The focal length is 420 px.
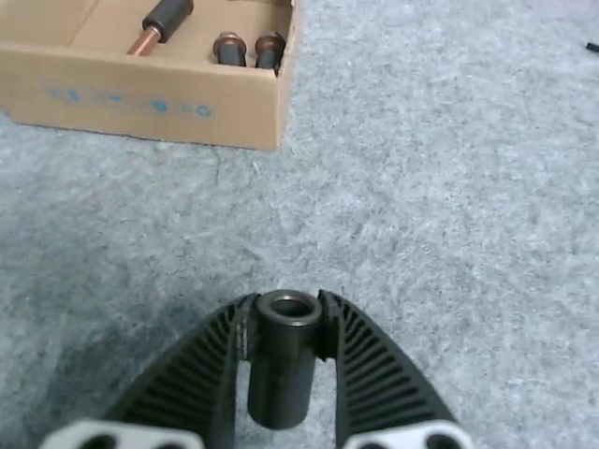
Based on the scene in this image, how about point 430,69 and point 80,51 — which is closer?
point 80,51

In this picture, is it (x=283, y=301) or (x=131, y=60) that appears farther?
(x=131, y=60)

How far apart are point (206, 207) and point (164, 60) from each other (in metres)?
0.072

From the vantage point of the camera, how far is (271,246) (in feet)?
0.668

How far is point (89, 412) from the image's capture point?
0.162m

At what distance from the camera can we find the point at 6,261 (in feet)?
0.636

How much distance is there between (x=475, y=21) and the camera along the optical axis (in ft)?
1.040

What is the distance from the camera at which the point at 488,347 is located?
0.594 feet

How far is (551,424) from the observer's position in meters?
0.166

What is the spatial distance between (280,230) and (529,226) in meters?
0.127

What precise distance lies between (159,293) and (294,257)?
63 mm

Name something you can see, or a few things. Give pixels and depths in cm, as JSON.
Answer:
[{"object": "sleeve", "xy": [283, 359], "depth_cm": 11.8}]

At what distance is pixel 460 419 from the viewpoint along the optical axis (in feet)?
0.543

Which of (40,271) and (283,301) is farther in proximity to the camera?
(40,271)

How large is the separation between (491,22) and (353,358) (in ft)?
1.017

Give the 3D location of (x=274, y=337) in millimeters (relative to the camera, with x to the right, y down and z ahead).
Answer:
(-10, 31, 116)

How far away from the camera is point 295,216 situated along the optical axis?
21.4 cm

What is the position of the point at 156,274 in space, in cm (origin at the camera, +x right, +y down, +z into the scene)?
(-7.0, 2.3, 19.3)
